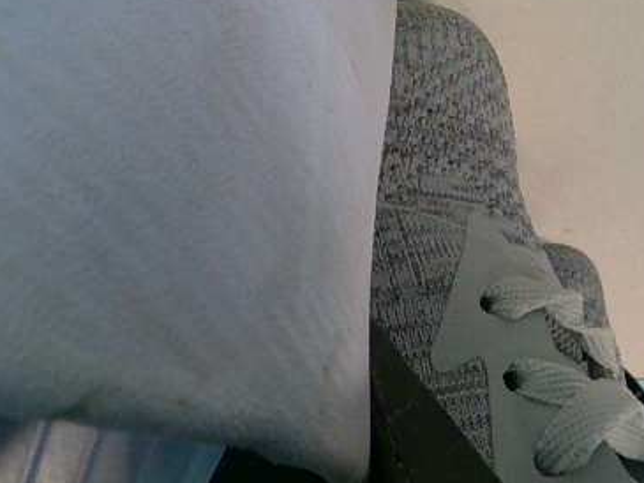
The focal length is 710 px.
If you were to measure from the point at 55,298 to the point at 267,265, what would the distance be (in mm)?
21

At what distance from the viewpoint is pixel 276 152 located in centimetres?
7.2

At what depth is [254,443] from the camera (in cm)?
7.0

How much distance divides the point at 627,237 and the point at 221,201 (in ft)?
0.837

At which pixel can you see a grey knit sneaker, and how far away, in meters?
[471, 279], 0.130 meters

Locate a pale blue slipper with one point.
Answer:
(30, 67)

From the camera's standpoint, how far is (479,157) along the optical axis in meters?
0.154

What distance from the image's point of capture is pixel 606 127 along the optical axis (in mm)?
223

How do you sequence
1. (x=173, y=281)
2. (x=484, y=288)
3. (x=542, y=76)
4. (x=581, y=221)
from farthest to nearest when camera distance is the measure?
(x=581, y=221), (x=542, y=76), (x=484, y=288), (x=173, y=281)

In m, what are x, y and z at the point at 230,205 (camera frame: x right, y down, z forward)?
(-0.009, -0.004, 0.069)

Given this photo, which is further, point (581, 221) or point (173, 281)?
point (581, 221)

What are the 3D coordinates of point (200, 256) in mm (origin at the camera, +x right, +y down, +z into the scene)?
(-12, 1, 68)

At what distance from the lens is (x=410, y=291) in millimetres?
126

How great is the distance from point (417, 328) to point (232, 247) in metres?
0.061

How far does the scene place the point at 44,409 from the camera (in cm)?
6.7

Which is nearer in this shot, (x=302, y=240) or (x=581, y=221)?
(x=302, y=240)

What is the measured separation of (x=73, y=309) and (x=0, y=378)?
0.40 inches

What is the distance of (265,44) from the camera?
7.4 cm

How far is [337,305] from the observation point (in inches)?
3.02
